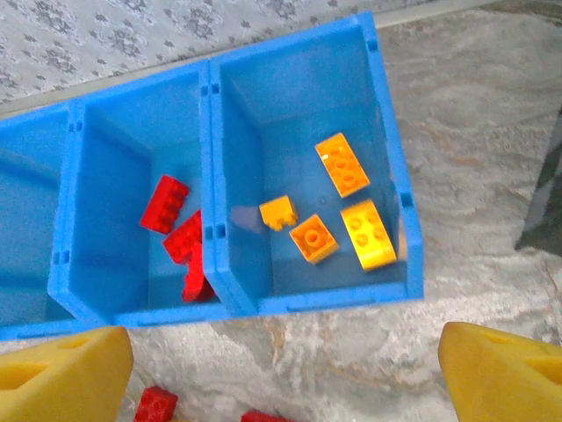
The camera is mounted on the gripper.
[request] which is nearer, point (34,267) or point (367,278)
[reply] Point (367,278)
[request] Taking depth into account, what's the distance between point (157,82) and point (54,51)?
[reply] 27.5 cm
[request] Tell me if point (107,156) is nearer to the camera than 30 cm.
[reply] No
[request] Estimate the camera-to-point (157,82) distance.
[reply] 33.4 cm
